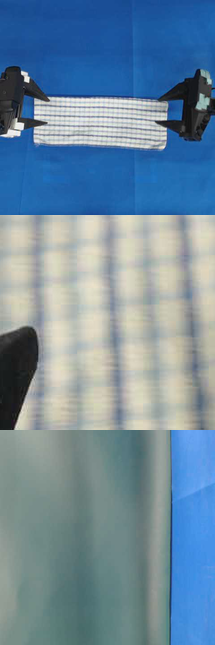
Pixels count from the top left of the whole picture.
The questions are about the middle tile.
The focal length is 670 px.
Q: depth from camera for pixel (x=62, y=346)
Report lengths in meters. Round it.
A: About 0.23 meters
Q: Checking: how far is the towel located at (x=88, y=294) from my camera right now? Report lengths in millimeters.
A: About 232 millimeters
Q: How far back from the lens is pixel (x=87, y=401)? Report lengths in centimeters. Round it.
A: About 22 centimeters
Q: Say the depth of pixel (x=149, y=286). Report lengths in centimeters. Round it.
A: About 23 centimeters
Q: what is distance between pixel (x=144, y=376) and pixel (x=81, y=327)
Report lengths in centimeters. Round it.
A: About 3 centimeters
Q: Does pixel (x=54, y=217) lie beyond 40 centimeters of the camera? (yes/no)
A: No
